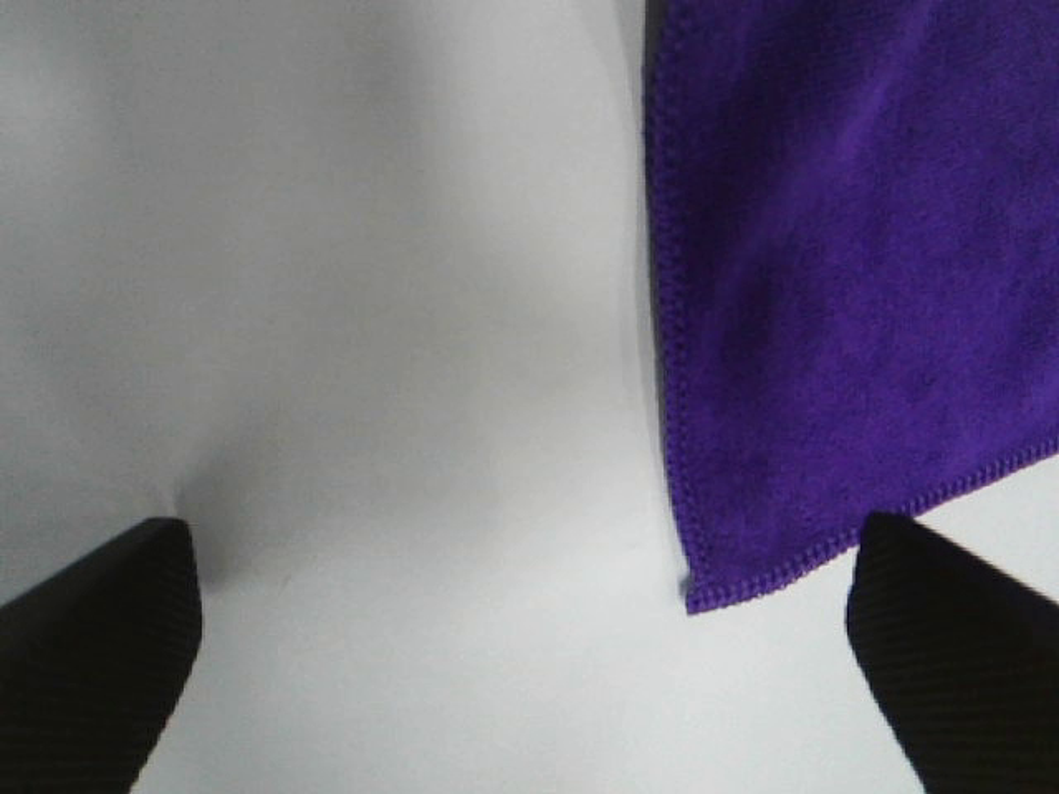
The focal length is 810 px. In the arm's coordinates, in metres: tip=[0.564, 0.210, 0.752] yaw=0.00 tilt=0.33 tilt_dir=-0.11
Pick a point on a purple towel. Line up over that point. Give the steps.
Purple towel: pixel (854, 156)
Where the gripper would land: (488, 507)
Gap right in the picture: about 0.063 m
Gap up in the picture: about 0.056 m
Picture right, in the arm's axes = (cos(yaw), sin(yaw)) = (cos(0.00), sin(0.00)) = (1.000, 0.000)
Picture up, in the arm's axes = (-sin(yaw), cos(yaw)) = (0.000, 1.000)
Move = gap right * picture right + gap up * picture up = 0.063 * (1.000, 0.000) + 0.056 * (0.000, 1.000) = (0.063, 0.056) m
New position = tip + move = (0.564, 0.210) + (0.063, 0.056) = (0.627, 0.266) m
Distance to move = sqrt(0.063^2 + 0.056^2) = 0.084 m
Lined up before moving (within 0.02 m)? 0.084 >= 0.02, so no
